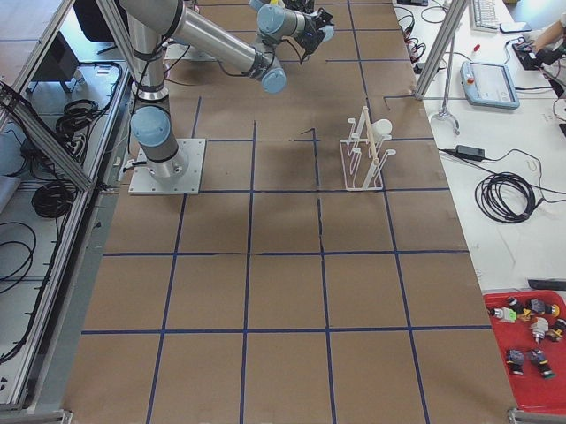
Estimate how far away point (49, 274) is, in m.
1.700
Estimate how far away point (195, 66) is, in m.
1.505
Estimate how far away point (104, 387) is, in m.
0.875
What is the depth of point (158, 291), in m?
1.003
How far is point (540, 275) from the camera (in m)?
1.086
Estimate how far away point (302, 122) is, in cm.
134.7
